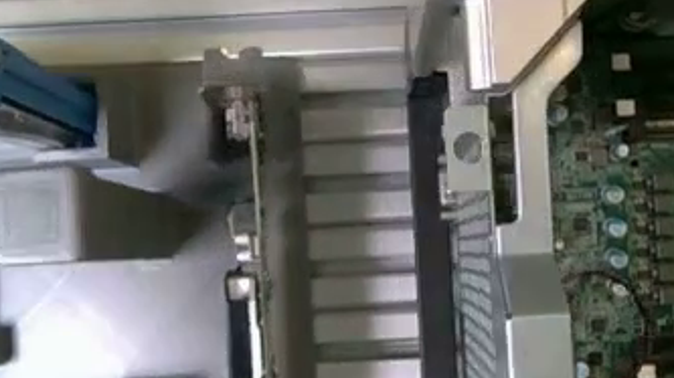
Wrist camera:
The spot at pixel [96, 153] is 4.4 centimeters above the work surface.
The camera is 37.9 centimeters above the work surface.
